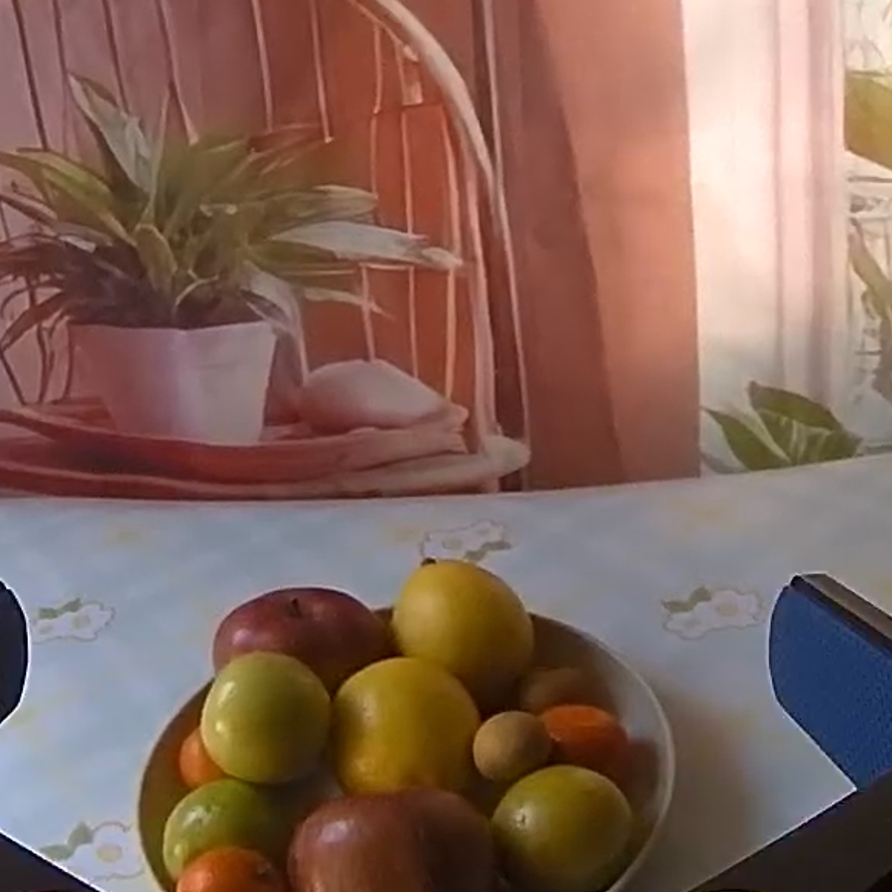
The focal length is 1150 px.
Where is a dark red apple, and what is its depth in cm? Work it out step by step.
Position in the image: (317, 626)
Opposite edges: (220, 623), (389, 648)
Span in pixels = sqrt((389 - 220)**2 + (648 - 623)**2) = 171 px
Real span ~ 6.7 cm
Distance = focal length * real span / span in pixels = 1150 * 6.7 / 171 = 45.1 cm
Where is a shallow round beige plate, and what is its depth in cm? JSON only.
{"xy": [557, 640], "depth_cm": 45.1}
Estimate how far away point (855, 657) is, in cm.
10.8
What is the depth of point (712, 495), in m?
0.587
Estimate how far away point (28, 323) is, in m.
0.745
